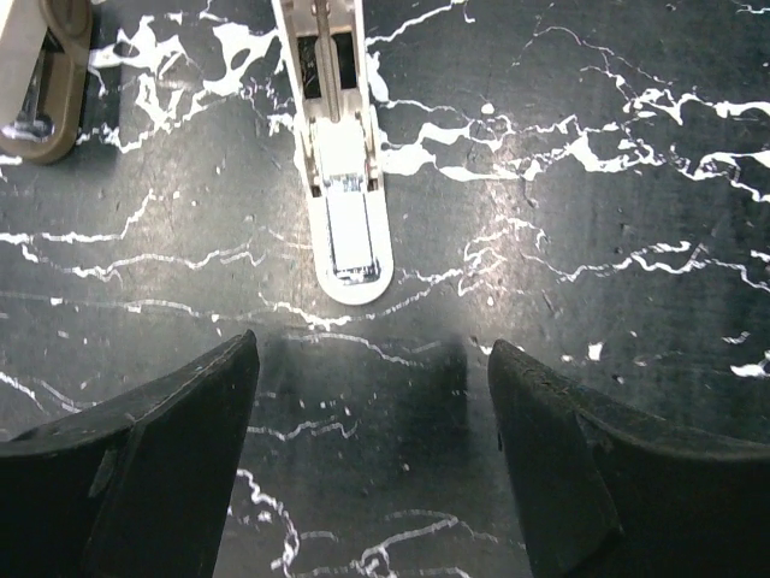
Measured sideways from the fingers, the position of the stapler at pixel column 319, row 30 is fourteen millimetres left.
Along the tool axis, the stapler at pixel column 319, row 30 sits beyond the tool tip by fifty-two millimetres.
